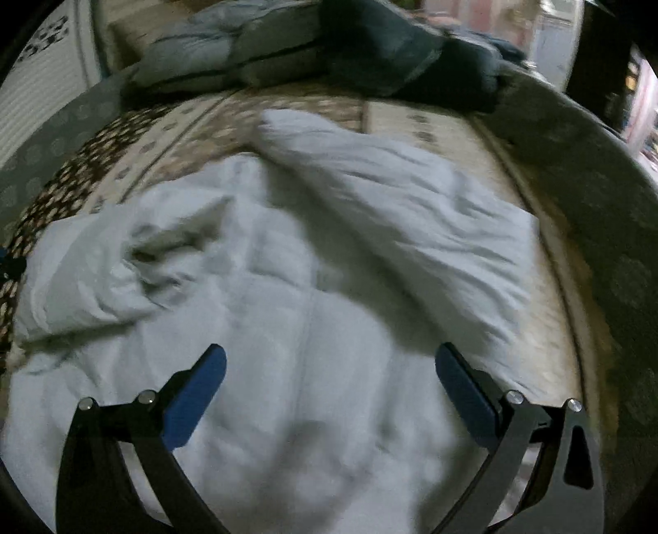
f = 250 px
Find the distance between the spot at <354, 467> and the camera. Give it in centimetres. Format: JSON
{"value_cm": 12.4}
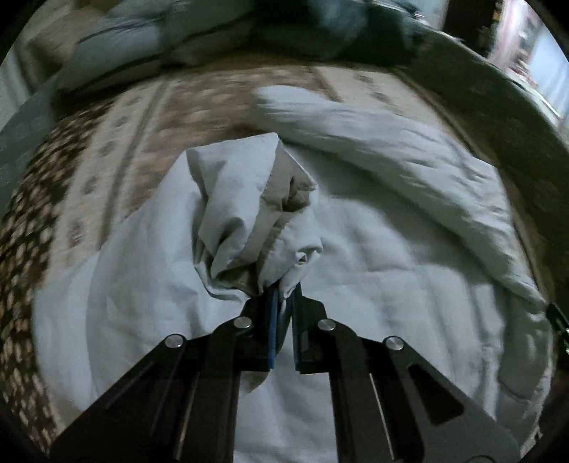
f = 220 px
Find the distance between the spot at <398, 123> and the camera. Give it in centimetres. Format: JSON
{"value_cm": 25.2}
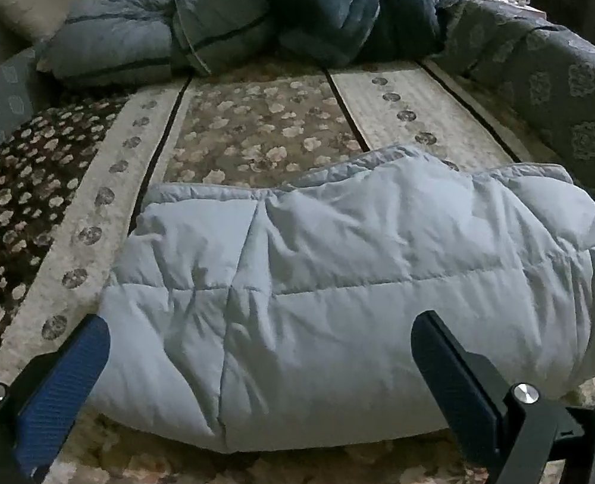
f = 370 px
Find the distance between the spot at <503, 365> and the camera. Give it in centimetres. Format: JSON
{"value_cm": 25.5}
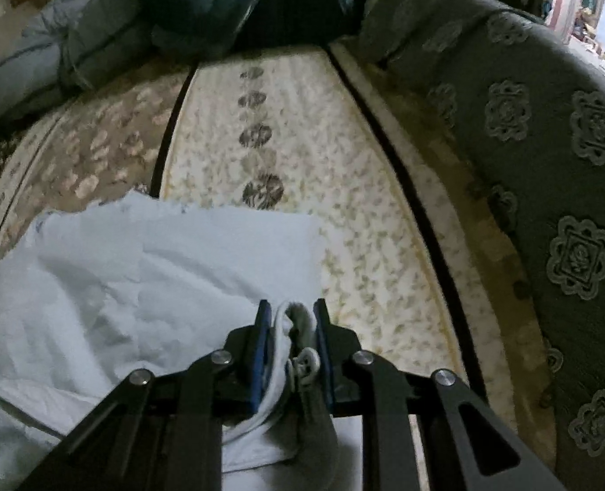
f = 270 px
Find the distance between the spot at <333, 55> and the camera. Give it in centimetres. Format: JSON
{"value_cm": 47.2}
